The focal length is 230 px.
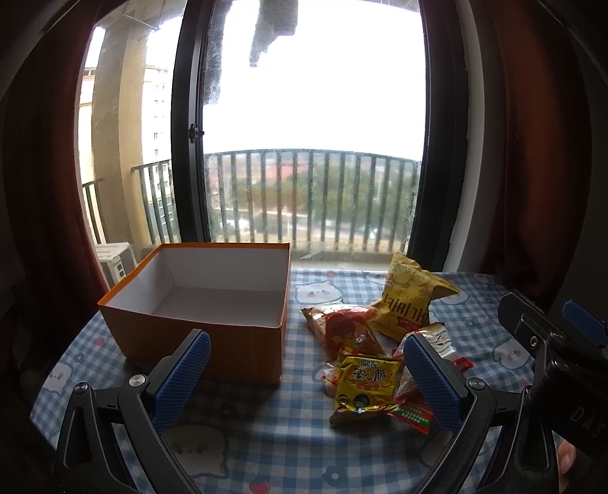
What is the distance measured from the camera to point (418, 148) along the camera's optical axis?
612mm

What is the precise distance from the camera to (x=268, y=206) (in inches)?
28.59

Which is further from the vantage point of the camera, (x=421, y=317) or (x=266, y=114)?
(x=266, y=114)

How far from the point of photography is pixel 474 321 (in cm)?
40.3

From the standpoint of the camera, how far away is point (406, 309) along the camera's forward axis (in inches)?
13.87

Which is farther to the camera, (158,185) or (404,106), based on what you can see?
(158,185)

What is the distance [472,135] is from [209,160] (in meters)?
0.811

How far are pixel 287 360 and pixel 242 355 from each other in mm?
96

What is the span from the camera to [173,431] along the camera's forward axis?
20.5 centimetres

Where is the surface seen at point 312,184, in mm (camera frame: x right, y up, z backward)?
(18, 246, -691)

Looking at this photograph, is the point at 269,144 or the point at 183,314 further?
the point at 269,144

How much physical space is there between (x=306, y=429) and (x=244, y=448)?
3.18 inches

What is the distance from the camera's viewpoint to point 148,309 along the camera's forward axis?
37.7 cm

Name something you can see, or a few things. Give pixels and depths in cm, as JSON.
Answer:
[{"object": "empty orange box", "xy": [197, 303], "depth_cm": 44.2}]

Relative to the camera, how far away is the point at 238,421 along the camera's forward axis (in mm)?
239

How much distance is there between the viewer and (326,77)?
52.0cm

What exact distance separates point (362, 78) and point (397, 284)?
1.963 feet

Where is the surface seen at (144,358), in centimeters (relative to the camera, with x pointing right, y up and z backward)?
(-26.0, -15.0, -28.6)
